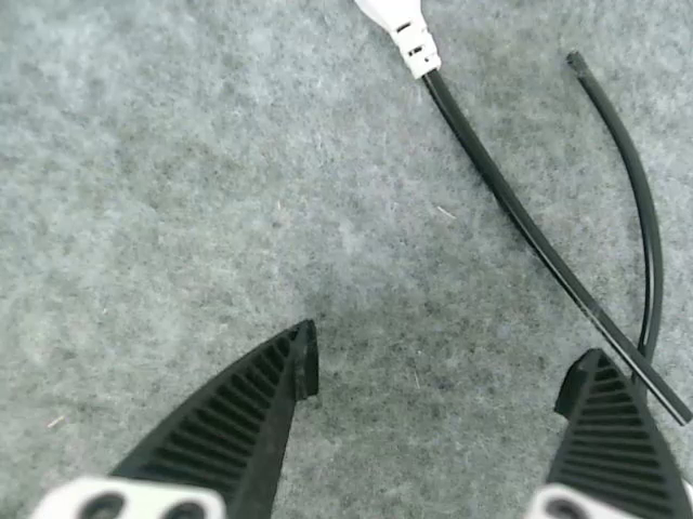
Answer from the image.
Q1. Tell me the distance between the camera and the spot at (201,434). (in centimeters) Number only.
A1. 8.9

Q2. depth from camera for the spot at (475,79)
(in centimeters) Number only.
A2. 15.3

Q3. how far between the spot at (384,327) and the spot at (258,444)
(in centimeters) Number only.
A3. 6.4

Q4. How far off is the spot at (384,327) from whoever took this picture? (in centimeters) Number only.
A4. 14.6

